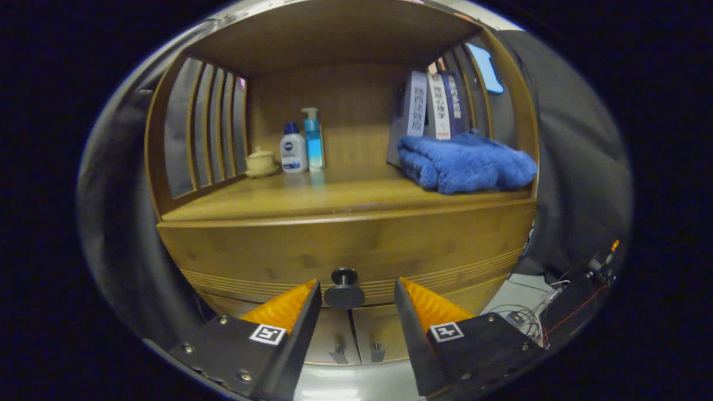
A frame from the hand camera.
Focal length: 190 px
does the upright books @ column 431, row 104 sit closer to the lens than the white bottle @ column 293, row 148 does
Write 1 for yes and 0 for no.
1
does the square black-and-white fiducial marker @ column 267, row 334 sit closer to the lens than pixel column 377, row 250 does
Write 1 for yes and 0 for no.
1
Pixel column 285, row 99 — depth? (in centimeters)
43.4
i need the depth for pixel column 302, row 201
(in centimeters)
20.1
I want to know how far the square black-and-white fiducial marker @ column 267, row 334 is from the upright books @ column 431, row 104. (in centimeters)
43.5
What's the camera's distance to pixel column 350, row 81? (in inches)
17.1
